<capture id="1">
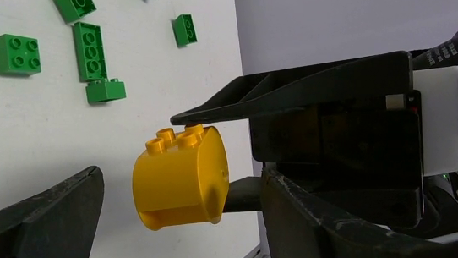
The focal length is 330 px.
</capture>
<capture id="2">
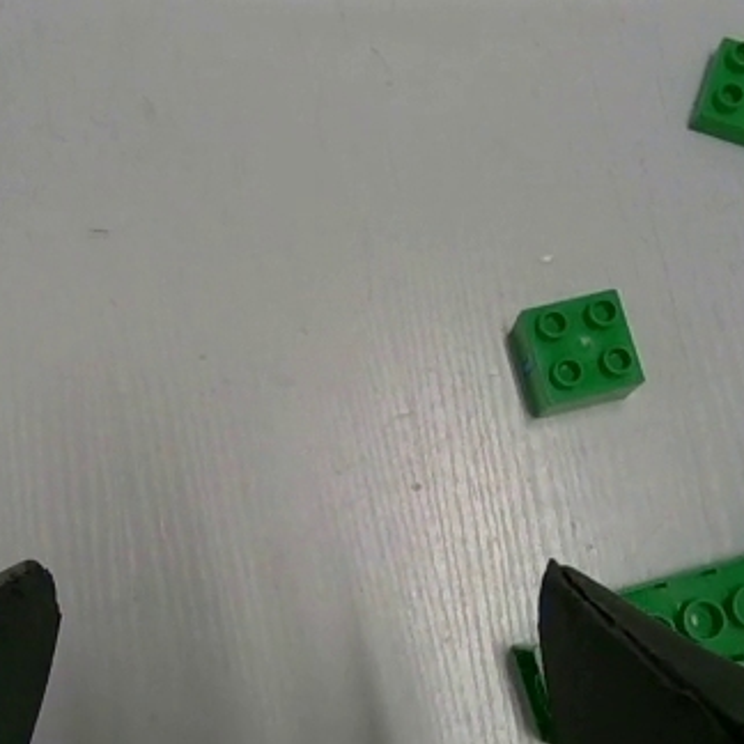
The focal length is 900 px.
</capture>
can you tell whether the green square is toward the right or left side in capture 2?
right
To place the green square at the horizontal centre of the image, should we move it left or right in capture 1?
right
